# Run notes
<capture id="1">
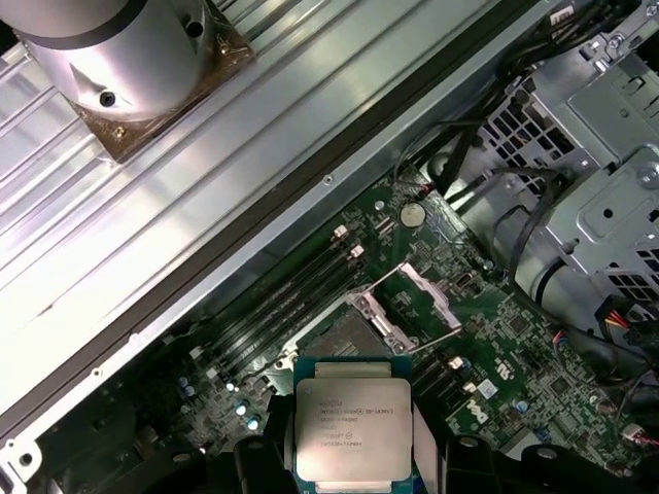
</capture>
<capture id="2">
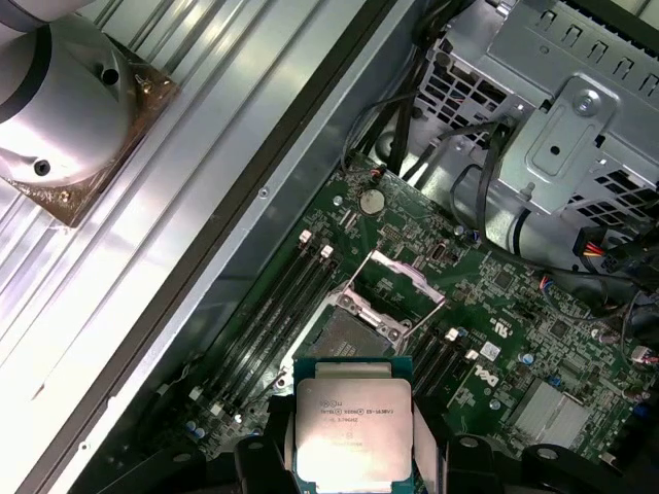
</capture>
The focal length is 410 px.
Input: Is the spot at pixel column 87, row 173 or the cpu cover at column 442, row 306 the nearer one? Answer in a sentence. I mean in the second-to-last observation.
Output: Of the spot at pixel column 87, row 173 and the cpu cover at column 442, row 306, the camera is closer to the cpu cover at column 442, row 306.
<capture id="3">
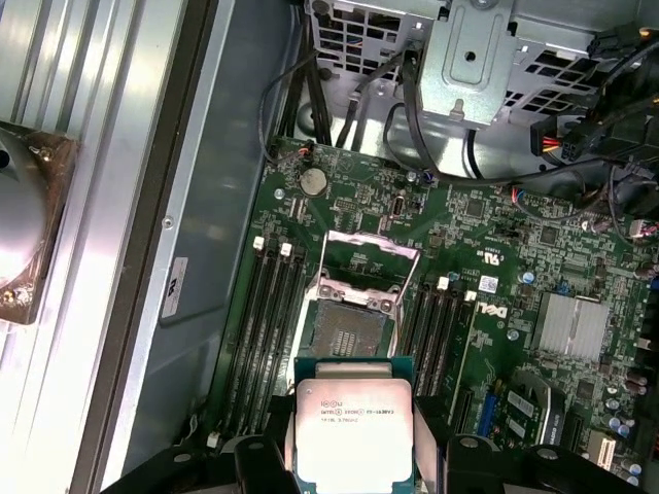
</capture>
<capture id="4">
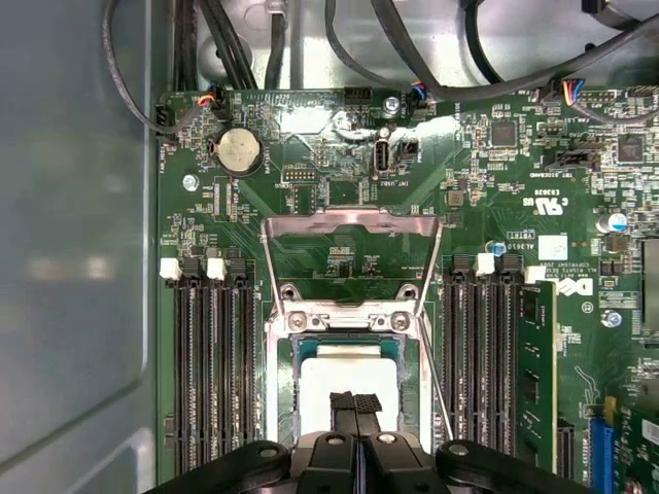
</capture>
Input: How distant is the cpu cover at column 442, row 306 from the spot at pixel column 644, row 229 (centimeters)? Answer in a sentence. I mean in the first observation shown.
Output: From the spot at pixel column 644, row 229 to the cpu cover at column 442, row 306 it is 13.3 cm.
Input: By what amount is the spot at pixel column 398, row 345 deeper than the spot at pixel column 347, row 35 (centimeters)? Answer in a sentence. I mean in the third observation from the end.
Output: The range offset of the spot at pixel column 398, row 345 beyond the spot at pixel column 347, row 35 is 13.2 cm.
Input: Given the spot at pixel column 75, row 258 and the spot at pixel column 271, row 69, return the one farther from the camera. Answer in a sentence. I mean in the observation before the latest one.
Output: In terms of distance to the camera, between the spot at pixel column 75, row 258 and the spot at pixel column 271, row 69 the larger belongs to the spot at pixel column 75, row 258.
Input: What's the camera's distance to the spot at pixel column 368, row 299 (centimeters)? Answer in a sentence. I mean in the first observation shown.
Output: Seen from the camera, the spot at pixel column 368, row 299 lies at a depth of 32.2 cm.
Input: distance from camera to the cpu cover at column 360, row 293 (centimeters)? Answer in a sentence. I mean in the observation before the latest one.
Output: In camera coordinates, the cpu cover at column 360, row 293 has a depth of 29.8 cm.
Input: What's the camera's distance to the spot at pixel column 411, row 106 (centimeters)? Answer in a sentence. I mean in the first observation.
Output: Measured from the camera, the spot at pixel column 411, row 106 is 19.1 cm away.
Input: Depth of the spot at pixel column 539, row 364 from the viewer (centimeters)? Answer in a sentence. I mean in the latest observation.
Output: The distance from the camera to the spot at pixel column 539, row 364 is 16.4 cm.
